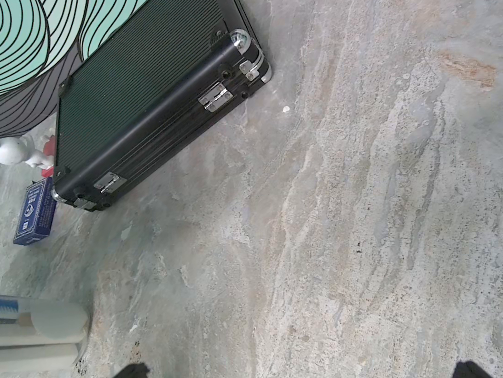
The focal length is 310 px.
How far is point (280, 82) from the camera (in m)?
0.353
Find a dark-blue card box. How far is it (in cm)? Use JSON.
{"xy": [35, 212], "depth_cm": 47.3}
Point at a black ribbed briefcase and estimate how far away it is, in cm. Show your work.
Pixel: (149, 77)
Edges: (56, 153), (243, 8)
Span in pixels = √((243 - 56)² + (153 - 8)²) = 237 px
Real span ≈ 28.8 cm
Distance from the camera = focal length · real span / span in pixels = 310 · 28.8 / 237 = 37.7 cm
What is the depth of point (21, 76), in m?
0.546
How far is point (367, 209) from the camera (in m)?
0.263
